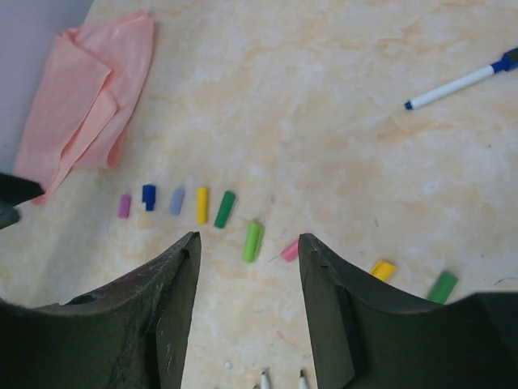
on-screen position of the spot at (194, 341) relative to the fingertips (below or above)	Below.
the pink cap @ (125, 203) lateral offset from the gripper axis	Left 17.5 cm.
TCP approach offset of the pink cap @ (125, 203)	18.7 cm.
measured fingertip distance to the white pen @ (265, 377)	21.6 cm.
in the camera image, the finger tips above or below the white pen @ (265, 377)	Above.
